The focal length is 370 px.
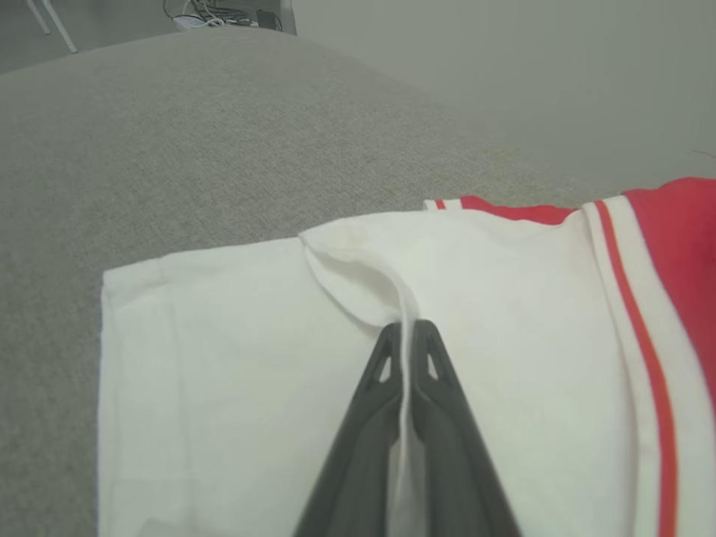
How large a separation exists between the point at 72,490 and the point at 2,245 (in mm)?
117

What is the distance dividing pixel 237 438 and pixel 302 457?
0.018 metres

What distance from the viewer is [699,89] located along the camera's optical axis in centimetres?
35.5

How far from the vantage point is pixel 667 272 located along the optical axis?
0.363 ft

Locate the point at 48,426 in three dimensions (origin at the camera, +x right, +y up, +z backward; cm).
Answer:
(-8.5, -4.4, -10.5)

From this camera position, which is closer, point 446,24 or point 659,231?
point 659,231

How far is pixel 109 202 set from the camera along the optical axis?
0.575 feet

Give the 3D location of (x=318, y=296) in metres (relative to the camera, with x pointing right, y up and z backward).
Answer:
(-0.013, -0.010, -0.126)

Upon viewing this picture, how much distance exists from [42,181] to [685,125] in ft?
1.839

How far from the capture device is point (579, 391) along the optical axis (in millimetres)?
93

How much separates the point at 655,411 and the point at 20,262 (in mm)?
220

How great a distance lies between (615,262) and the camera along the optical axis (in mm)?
118

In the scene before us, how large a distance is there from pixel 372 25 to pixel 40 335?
2.445 feet

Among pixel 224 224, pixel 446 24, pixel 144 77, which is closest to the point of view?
pixel 224 224

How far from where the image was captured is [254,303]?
0.410 feet

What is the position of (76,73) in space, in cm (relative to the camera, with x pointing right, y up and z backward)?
(-21.1, 14.6, -30.6)

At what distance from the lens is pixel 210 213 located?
166 mm

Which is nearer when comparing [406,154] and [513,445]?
[513,445]

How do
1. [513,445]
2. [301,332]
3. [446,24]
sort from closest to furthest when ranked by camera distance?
1. [513,445]
2. [301,332]
3. [446,24]

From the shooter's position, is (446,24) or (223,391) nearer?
(223,391)

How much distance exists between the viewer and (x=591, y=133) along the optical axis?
47.0 cm

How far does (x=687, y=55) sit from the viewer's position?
0.352 meters

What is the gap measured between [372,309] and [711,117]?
475mm
